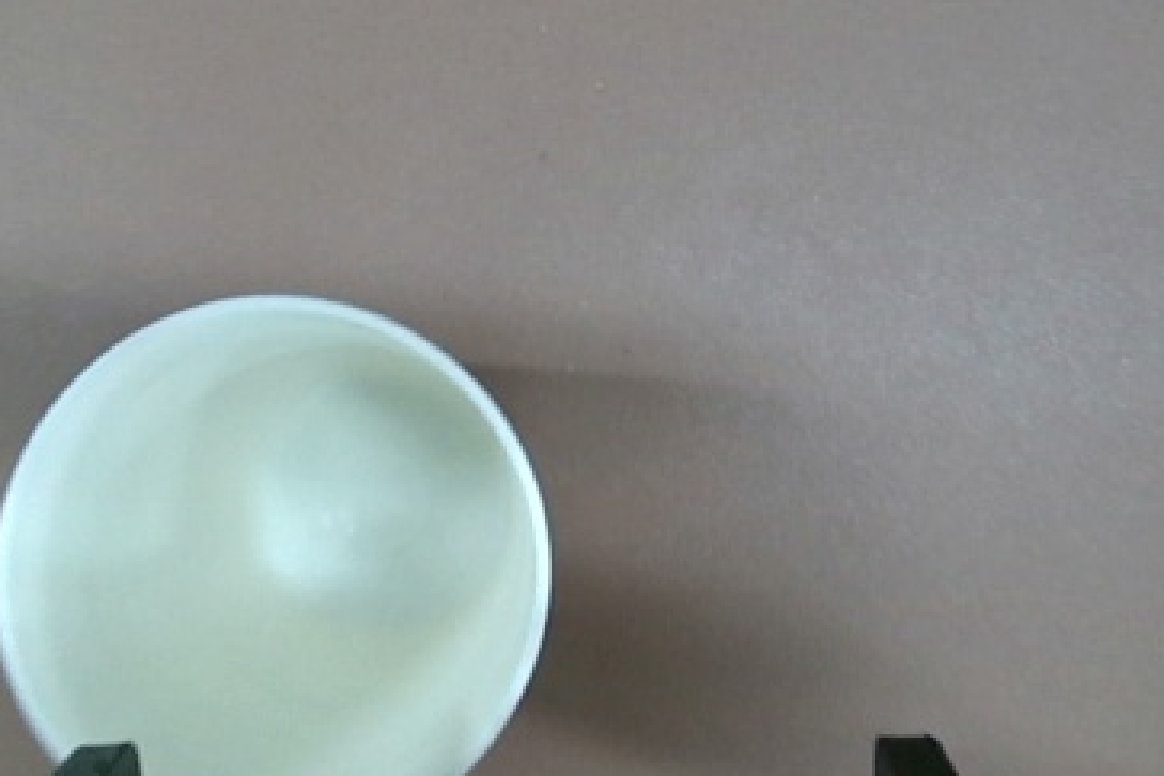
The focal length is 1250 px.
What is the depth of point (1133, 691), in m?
0.240
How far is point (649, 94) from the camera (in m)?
0.249
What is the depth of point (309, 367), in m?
0.238
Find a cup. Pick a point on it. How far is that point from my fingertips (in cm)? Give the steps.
Where the fingertips would meet: at (509, 758), depth ≈ 16.4 cm
Cup: at (274, 533), depth ≈ 24.3 cm
Ahead = object depth - fingertip depth = 24.3 - 16.4 = 7.9 cm
Right of the fingertips ≈ -5.1 cm
Down from the fingertips ≈ -1.5 cm
Straight-line distance = √(ahead² + right² + down²) = √(7.9² + (-5.1)² + (-1.5)²) = 9.5 cm
